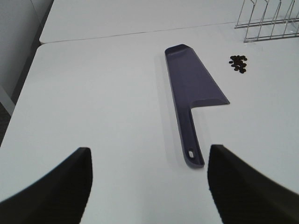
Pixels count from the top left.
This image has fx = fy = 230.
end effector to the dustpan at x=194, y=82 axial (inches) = 16
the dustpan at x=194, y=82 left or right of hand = right
